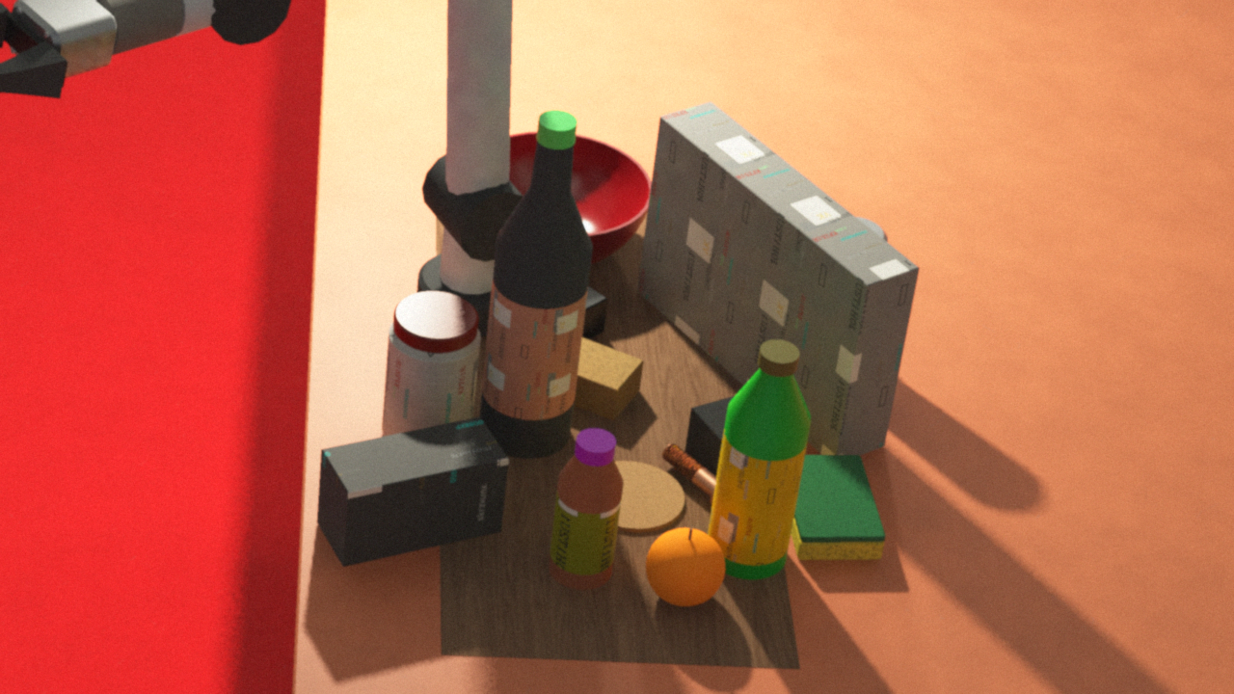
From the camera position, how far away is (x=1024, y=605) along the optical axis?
2.393 meters

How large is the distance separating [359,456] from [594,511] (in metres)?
0.188

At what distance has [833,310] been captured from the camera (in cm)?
245.1

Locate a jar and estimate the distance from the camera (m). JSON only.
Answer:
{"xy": [430, 362], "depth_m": 2.399}

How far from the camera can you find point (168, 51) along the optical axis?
13.776 ft

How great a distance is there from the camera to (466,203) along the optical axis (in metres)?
2.530

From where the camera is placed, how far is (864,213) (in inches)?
111.26

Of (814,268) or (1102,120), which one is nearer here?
(814,268)

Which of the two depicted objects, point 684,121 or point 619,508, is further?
point 684,121

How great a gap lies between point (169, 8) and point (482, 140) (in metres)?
0.295

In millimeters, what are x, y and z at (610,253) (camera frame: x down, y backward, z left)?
(-82, -2677, 6)

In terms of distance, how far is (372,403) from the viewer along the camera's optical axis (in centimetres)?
251.6

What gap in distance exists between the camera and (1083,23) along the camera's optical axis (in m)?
3.162

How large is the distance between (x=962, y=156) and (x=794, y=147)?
0.536 feet

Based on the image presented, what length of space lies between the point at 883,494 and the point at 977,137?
585 mm

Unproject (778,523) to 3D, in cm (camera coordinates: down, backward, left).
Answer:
(13.7, -235.6, -12.5)

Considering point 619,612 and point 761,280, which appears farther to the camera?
point 761,280

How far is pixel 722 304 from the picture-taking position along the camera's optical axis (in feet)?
8.463
